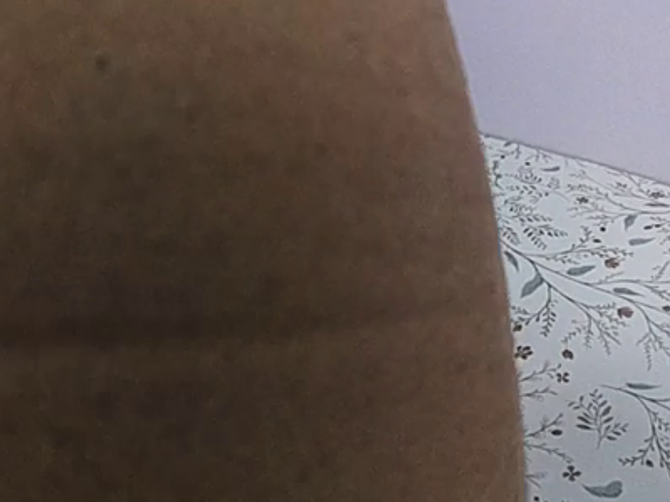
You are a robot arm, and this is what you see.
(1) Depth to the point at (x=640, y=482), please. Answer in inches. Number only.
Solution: 13.2
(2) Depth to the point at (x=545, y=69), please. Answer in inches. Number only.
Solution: 27.4
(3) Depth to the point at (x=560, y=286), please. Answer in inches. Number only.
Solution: 20.6
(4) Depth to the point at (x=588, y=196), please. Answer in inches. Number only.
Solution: 25.2
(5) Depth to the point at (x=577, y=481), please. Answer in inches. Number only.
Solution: 13.9
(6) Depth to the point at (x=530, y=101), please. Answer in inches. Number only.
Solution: 29.3
